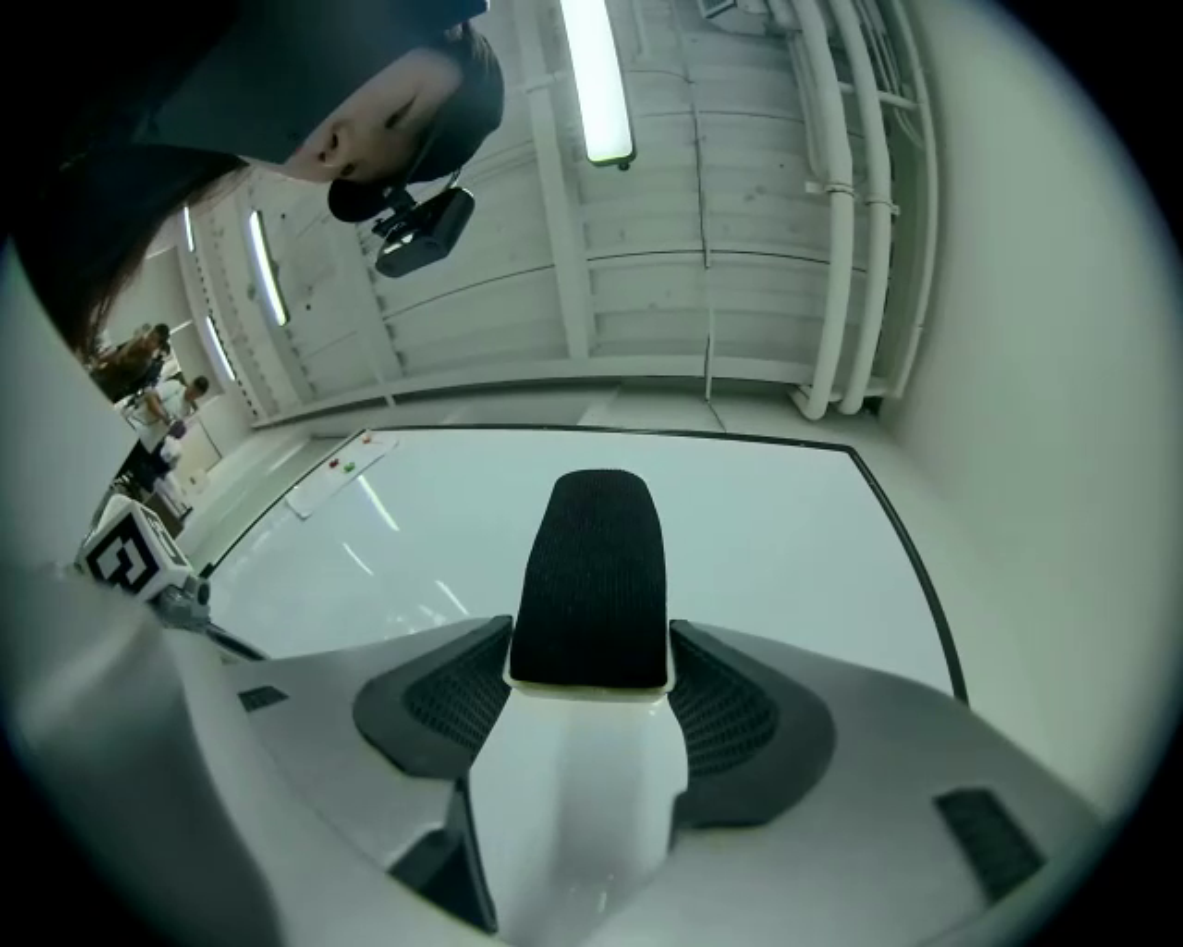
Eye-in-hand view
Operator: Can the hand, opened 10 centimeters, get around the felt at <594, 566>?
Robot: yep
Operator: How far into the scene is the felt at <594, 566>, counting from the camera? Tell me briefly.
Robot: The felt at <594, 566> lies at roughly 11 centimeters from the camera.
